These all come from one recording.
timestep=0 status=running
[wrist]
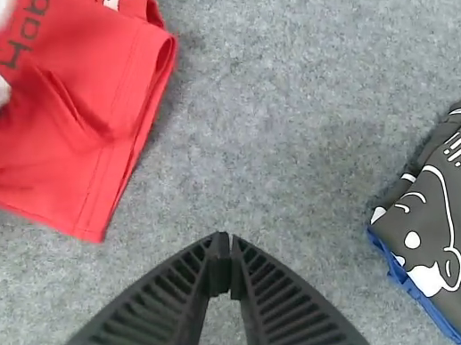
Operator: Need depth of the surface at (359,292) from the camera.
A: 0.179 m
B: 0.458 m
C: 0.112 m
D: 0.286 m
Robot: D
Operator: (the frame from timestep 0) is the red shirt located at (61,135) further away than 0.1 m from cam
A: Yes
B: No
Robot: A
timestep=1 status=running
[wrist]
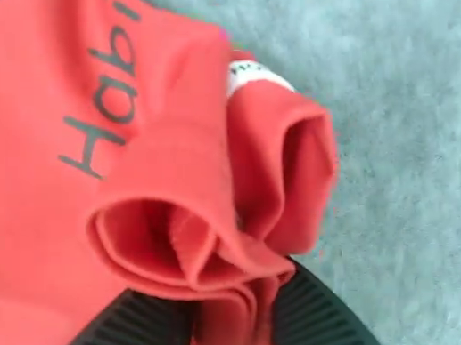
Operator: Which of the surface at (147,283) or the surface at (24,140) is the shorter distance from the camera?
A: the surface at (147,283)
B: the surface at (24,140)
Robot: A
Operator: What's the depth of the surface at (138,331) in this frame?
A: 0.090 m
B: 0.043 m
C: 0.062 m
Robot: A
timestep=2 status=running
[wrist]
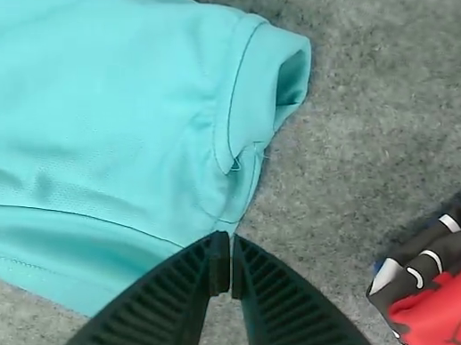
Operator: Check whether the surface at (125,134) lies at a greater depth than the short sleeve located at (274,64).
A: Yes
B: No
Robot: A
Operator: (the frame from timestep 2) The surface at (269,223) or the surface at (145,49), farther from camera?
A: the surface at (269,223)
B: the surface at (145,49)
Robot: A
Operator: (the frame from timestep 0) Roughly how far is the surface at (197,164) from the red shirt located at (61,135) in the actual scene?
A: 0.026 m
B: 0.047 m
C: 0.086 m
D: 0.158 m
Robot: C
